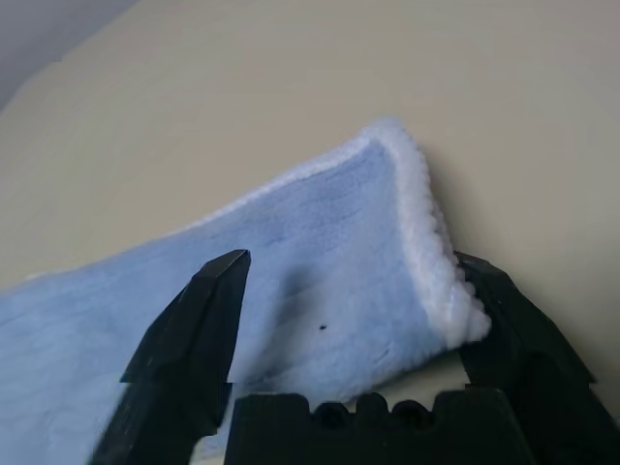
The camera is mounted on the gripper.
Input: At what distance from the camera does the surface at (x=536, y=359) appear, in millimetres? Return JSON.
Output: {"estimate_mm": 80}
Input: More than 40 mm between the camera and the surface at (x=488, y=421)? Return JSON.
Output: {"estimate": true}
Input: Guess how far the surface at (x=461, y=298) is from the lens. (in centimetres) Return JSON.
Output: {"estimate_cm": 9.6}
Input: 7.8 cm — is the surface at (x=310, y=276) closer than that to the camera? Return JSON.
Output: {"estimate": false}
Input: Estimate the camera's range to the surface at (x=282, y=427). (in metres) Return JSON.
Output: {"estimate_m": 0.067}
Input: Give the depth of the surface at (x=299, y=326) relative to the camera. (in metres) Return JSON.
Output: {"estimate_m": 0.133}
